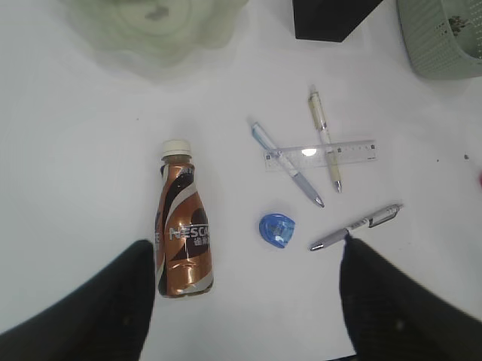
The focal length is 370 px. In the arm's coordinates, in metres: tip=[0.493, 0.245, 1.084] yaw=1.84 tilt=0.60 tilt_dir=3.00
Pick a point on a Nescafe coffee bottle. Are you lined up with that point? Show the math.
Nescafe coffee bottle: at (184, 225)
Spot straight below the gripper: (174, 243)
Error right in the image: about 0.008 m
Error up in the image: about 0.018 m
Image right, in the arm's axes = (cos(yaw), sin(yaw)) = (cos(1.84), sin(1.84)) = (-0.266, 0.964)
Image up, in the arm's axes = (-sin(yaw), cos(yaw)) = (-0.964, -0.266)
Move = error right * image right + error up * image up = 0.008 * (-0.266, 0.964) + 0.018 * (-0.964, -0.266) = (-0.019, 0.003) m
Goal = tip + move = (0.493, 0.245) + (-0.019, 0.003) = (0.474, 0.248) m
Distance to move = sqrt((-0.019)^2 + 0.003^2) = 0.019 m
Lined up (within 0.02 m)? 0.019 < 0.02, so yes
